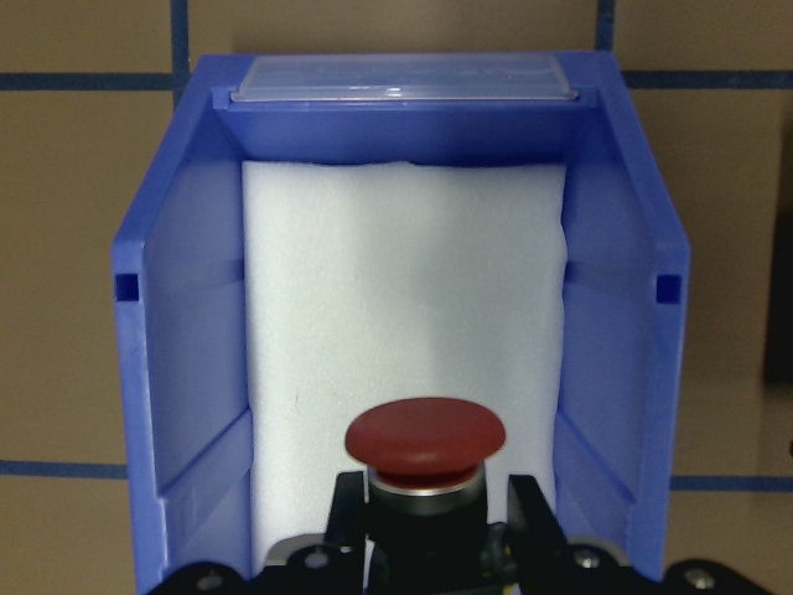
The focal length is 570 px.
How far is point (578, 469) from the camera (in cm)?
27.3
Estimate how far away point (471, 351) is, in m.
0.311
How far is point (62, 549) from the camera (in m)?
0.365
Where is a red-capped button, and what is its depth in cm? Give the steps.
Pixel: (425, 440)
Edge pixels: (346, 440), (504, 440)
Size in the image = 504 − 346 = 158 px
Real size ≈ 4.0 cm
Depth = focal length × real size ÷ size in the image = 570 × 4.0 ÷ 158 = 14.4 cm
